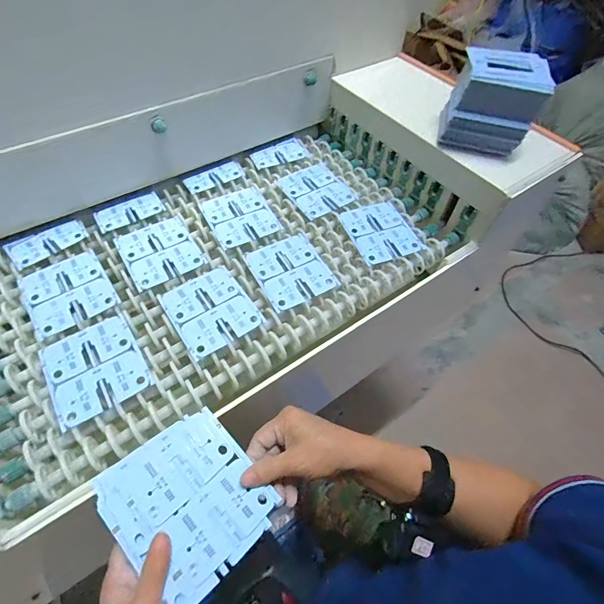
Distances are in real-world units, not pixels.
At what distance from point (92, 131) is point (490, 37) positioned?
8.428 ft

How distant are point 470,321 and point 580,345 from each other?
1.909 feet

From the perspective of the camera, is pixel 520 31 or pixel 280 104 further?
pixel 520 31

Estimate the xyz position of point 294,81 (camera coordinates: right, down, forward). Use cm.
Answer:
(-1.4, -41.3, 67.0)

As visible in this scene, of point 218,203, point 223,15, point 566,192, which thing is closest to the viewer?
point 218,203

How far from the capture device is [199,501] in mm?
336

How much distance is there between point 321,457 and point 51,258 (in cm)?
49.8

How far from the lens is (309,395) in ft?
4.46

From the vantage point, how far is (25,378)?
0.45 meters

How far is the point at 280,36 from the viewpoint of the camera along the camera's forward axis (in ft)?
2.98

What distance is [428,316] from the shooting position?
154.2cm

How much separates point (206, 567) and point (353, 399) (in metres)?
1.13

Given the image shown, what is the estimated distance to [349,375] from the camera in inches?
55.08

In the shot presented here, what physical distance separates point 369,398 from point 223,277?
1.05 meters

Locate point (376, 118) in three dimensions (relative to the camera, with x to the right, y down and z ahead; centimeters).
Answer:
(13.5, -33.3, 65.1)

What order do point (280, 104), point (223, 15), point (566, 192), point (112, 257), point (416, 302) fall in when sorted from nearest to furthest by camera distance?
point (112, 257) → point (280, 104) → point (223, 15) → point (416, 302) → point (566, 192)

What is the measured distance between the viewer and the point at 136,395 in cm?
42.4

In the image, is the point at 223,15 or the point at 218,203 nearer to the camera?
the point at 218,203

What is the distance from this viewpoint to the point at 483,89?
50.3 centimetres

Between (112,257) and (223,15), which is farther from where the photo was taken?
(223,15)

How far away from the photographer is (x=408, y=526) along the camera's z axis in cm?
35.6

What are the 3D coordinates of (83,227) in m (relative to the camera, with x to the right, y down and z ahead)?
(-0.348, -0.118, 0.571)

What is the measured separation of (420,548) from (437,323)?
1.30m
